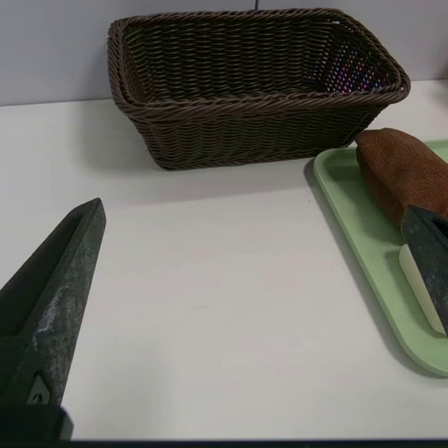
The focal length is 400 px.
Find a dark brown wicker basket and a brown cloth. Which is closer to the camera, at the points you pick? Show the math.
Dark brown wicker basket: pixel (248, 86), depth ≈ 54.2 cm
Brown cloth: pixel (409, 176), depth ≈ 36.1 cm
Comparison: 36.1 < 54.2
Answer: brown cloth
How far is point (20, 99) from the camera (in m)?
0.525
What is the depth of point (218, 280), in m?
0.351
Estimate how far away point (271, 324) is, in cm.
32.4
